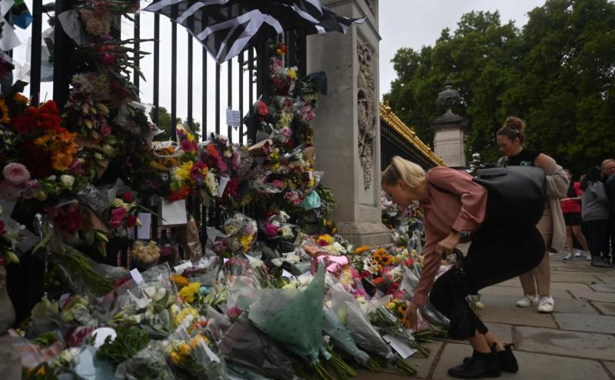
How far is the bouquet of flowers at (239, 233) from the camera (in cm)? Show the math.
Edge pixels: (242, 213), (242, 252)
True size ~ 32.6 cm
Size in pixels = 252 - 213 = 39 px
Focal length ~ 450 px
Distance from the camera = focal length * true size / size in pixels = 450 * 32.6 / 39 = 376.2 cm
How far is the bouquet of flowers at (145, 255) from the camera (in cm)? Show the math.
Edge pixels: (131, 254), (160, 254)
True size ~ 19.4 cm
Size in pixels = 160 - 131 = 29 px
Distance from the camera = focal length * true size / size in pixels = 450 * 19.4 / 29 = 301.0 cm
